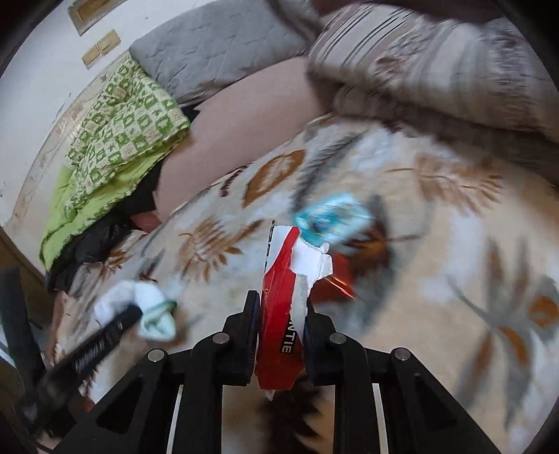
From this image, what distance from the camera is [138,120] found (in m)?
0.395

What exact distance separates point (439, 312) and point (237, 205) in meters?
0.328

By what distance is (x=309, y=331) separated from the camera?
8.2 cm

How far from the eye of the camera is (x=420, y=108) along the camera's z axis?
272 mm

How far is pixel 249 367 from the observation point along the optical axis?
0.220 ft

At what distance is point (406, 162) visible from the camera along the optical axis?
24.2 cm

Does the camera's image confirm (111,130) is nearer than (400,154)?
No

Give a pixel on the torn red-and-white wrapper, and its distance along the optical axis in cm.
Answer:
[280,297], 9.0 cm

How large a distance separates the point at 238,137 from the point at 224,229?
0.288 metres

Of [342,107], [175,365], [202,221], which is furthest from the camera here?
[342,107]

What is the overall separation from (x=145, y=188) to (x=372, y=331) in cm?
57.8

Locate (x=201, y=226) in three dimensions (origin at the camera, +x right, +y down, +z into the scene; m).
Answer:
(-0.135, -0.027, 0.372)

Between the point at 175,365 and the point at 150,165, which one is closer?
the point at 175,365

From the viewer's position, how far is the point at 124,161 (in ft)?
1.348

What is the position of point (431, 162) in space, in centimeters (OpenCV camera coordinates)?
(21.2, -10.7, 22.1)

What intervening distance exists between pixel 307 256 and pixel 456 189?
0.219m

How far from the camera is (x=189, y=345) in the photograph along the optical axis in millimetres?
210

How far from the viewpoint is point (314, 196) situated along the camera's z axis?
0.287 metres
